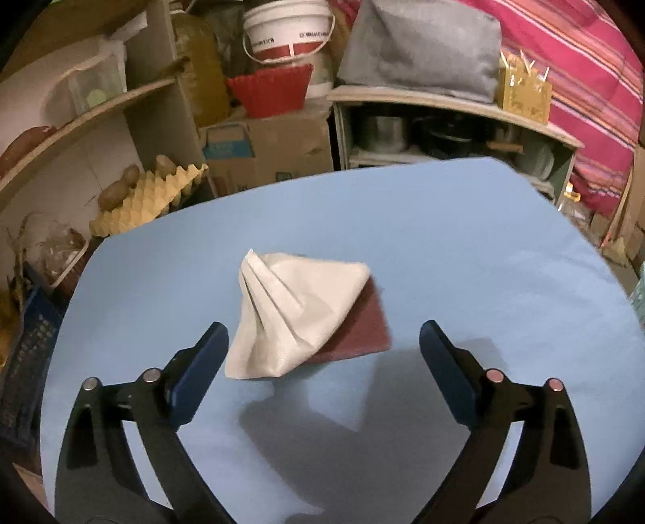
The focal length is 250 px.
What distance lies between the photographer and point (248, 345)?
0.451ft

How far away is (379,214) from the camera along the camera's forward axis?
25.1 centimetres

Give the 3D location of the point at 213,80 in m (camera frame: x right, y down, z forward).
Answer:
(-0.337, -0.547, 0.574)

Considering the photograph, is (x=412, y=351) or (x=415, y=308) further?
(x=415, y=308)

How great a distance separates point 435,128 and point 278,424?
2.481 ft

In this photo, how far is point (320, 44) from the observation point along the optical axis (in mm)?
563

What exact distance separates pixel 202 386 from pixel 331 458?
9.0cm

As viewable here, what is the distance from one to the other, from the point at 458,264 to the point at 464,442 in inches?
5.80

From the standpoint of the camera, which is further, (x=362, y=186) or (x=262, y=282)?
(x=362, y=186)

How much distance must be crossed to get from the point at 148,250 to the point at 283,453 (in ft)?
0.900

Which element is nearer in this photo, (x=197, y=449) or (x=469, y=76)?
(x=197, y=449)

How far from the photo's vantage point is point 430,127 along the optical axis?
604 mm

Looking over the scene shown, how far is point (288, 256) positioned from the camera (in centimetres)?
17.0

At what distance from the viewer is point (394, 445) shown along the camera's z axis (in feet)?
0.359

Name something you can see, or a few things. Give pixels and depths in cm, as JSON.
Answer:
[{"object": "crumpled white wrapper", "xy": [298, 310], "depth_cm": 14.4}, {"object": "blue-covered table", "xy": [464, 242], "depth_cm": 21.3}]

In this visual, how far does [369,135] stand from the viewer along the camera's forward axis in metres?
0.671

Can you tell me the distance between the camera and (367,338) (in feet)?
0.498

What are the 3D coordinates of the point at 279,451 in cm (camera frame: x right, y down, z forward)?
(-2.5, 11.6, 11.3)
